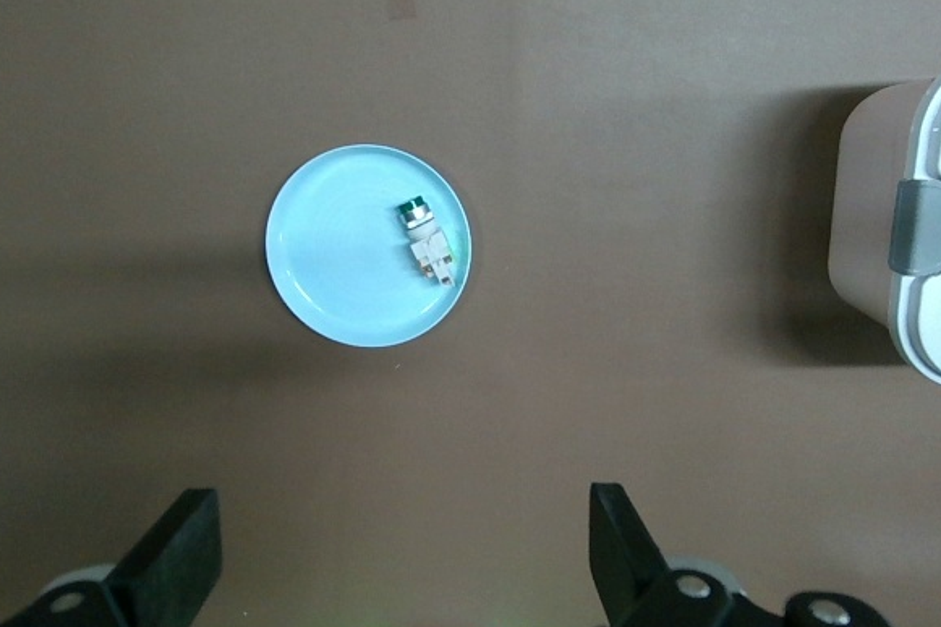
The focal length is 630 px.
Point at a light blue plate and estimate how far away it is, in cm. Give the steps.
Pixel: (342, 264)
Opposite edges: (266, 245), (470, 245)
Size in pixels = 470 − 266 = 204 px
True size ≈ 18.5 cm
Distance = focal length × true size ÷ size in pixels = 630 × 18.5 ÷ 204 = 57.1 cm
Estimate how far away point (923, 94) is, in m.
0.413
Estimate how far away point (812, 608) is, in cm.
9.7
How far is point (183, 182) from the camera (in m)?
0.570
